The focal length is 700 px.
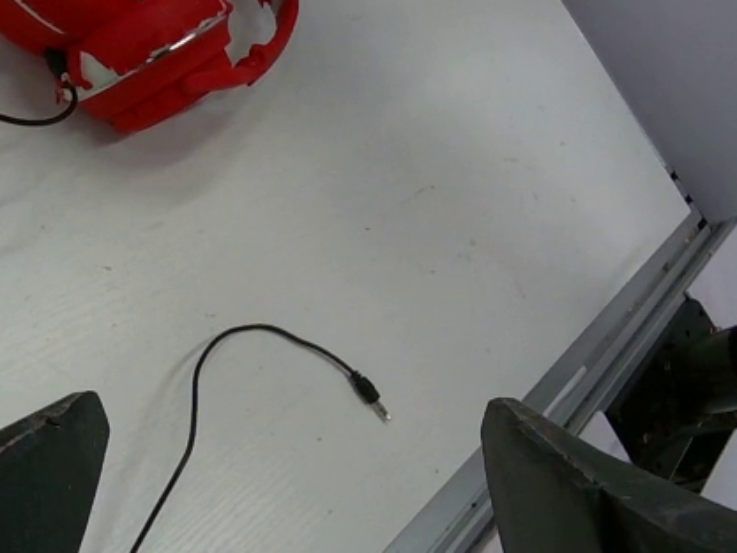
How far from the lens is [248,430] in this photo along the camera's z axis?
340 millimetres

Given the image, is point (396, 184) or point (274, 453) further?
point (396, 184)

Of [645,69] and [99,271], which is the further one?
[645,69]

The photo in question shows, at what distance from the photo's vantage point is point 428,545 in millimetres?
380

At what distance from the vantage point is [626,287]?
60.8 cm

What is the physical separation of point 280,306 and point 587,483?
29.7 centimetres

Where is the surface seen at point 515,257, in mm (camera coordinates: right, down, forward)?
(108, -13, 528)

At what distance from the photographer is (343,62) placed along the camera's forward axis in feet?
1.62

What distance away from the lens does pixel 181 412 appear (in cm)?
32.2

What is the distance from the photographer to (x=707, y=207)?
2.655 feet

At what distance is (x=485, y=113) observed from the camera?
57.5cm

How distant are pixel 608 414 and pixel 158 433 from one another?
0.34m

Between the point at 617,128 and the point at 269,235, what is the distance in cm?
44.7

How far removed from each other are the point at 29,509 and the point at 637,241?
620 mm

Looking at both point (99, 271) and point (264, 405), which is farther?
point (264, 405)

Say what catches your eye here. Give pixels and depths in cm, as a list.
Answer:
- headphones (99, 9): 29.7 cm

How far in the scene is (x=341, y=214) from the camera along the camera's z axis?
1.431 feet

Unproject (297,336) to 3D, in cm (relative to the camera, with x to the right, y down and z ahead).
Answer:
(-3.9, 3.3, 38.1)
